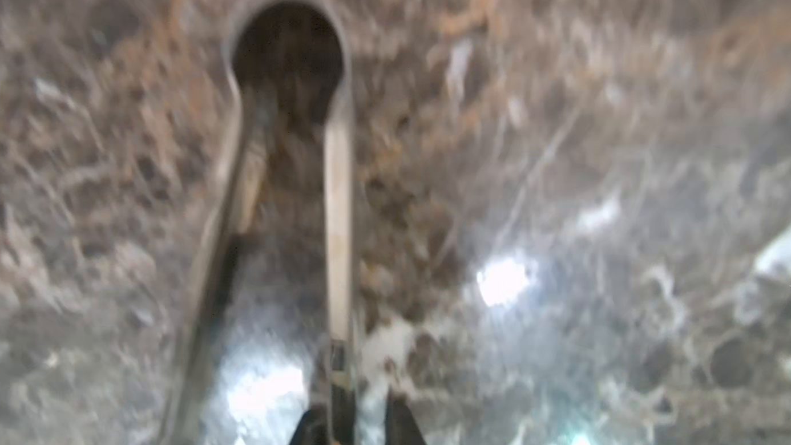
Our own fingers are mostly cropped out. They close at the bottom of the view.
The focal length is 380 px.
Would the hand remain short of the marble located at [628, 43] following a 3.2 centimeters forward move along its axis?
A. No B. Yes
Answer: A
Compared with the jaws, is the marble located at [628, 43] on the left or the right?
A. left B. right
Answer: B
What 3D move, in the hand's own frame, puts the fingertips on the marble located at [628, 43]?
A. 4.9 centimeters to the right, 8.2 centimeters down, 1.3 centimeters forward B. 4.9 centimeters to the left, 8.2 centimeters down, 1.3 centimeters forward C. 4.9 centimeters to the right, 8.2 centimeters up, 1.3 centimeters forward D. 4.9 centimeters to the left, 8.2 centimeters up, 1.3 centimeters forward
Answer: C
